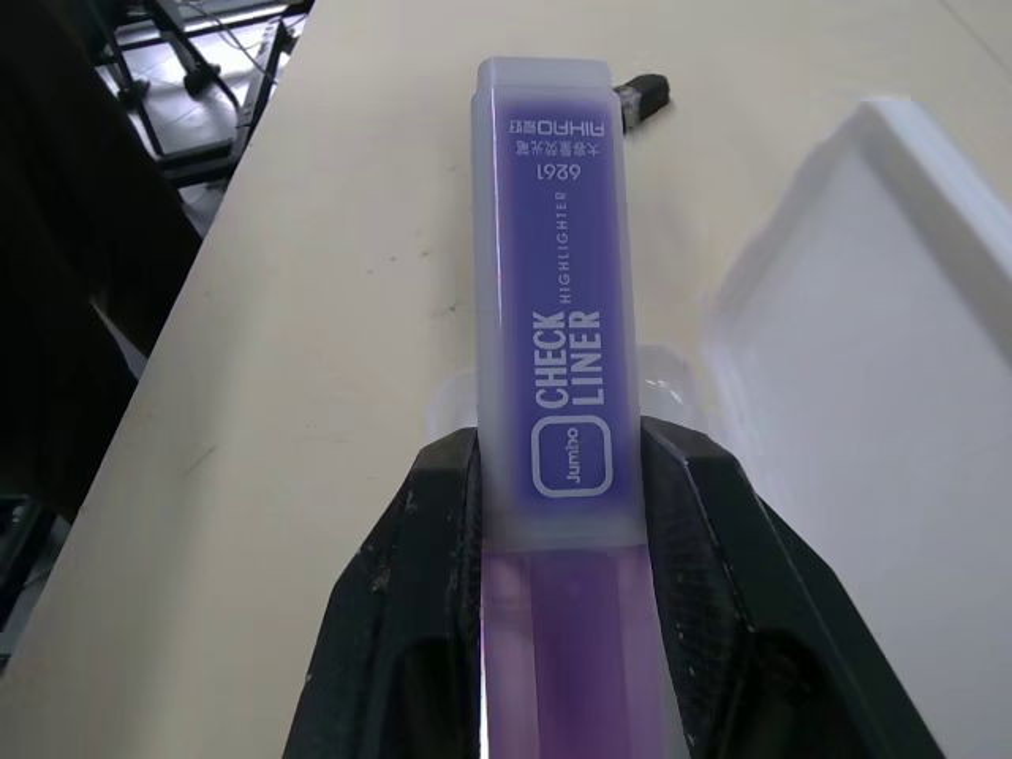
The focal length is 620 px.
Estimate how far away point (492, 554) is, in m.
0.089
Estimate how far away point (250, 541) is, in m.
0.201
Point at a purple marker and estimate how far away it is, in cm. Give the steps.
Position in the image: (574, 664)
Endpoints: (479, 413), (635, 405)
Size in pixels = √((635 − 479)² + (413 − 405)²) = 156 px
Real size ≈ 2.3 cm
Depth = focal length × real size ÷ size in pixels = 620 × 2.3 ÷ 156 = 9.1 cm
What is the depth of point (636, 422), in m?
0.092
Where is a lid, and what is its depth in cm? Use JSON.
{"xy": [862, 323], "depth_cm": 13.2}
